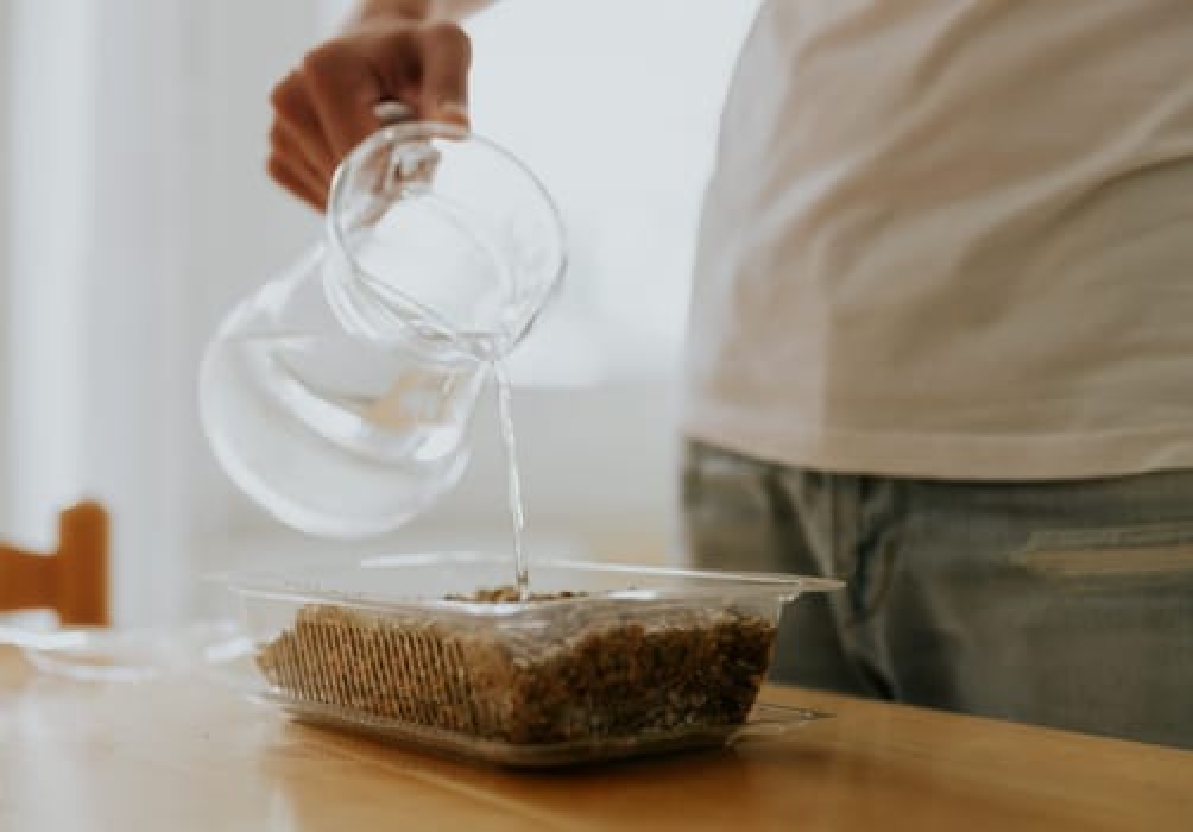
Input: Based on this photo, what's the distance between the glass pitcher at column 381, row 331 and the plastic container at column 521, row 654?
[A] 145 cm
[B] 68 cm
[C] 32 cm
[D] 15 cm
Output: [D] 15 cm
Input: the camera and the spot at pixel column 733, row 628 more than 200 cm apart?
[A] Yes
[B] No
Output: [B] No
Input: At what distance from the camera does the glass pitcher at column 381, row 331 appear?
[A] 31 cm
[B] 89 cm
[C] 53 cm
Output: [B] 89 cm
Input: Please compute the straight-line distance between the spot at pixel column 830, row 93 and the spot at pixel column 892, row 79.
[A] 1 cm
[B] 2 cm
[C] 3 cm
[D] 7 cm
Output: [C] 3 cm
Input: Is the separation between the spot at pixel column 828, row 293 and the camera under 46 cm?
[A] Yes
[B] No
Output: [B] No
